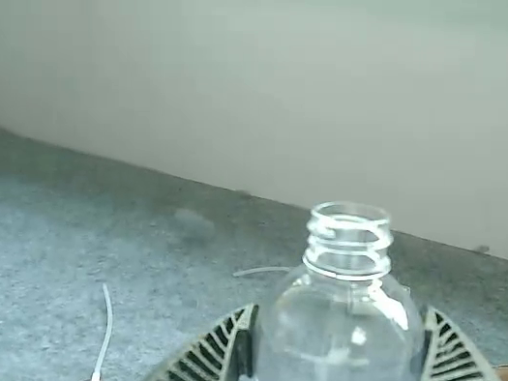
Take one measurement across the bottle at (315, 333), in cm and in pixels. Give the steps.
True size ≈ 4.5 cm
Edges: (253, 333), (423, 333)
Size in the image = 423 − 253 = 170 px
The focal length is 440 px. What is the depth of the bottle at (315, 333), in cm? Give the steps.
Depth = focal length × true size ÷ size in the image = 440 × 4.5 ÷ 170 = 11.6 cm
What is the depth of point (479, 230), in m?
0.442
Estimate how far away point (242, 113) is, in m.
0.485
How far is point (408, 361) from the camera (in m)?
0.109
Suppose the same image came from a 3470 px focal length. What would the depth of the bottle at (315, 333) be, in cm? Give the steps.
Depth = focal length × true size ÷ size in the image = 3470 × 4.5 ÷ 170 = 91.9 cm
